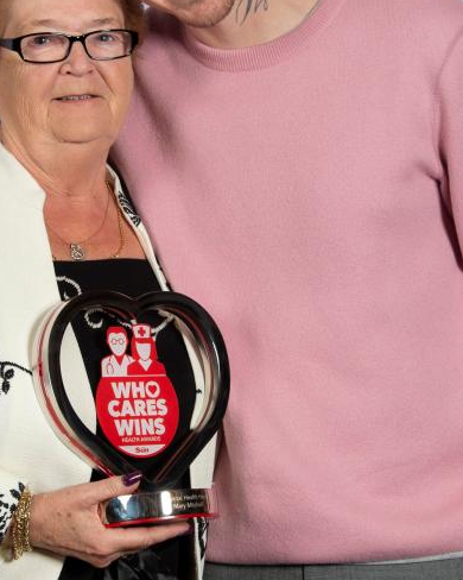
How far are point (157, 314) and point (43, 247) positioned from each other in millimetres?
162

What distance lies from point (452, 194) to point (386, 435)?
12.5 inches

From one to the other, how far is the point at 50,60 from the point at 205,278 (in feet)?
1.12

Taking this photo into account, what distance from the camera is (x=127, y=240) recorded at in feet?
5.64

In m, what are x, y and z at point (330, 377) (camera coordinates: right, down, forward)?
(0.12, 0.11, 1.64)

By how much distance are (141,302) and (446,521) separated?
0.48 m

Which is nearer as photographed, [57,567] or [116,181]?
[57,567]

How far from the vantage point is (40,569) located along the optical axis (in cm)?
147

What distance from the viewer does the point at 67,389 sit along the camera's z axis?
4.95 feet

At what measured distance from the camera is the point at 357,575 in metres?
1.64

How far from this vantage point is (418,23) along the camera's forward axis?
167 centimetres

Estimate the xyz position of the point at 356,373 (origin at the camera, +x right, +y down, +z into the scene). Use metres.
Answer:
(0.16, 0.11, 1.64)

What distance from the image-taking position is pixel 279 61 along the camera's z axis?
1.69 m

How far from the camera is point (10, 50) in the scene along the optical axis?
165 centimetres

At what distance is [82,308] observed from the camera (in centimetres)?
147

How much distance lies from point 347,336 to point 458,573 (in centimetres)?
33

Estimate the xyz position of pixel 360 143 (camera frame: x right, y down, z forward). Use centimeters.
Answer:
(16, -18, 165)

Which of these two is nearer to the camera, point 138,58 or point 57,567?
point 57,567

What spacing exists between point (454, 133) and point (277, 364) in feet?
1.19

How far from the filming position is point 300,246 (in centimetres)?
166
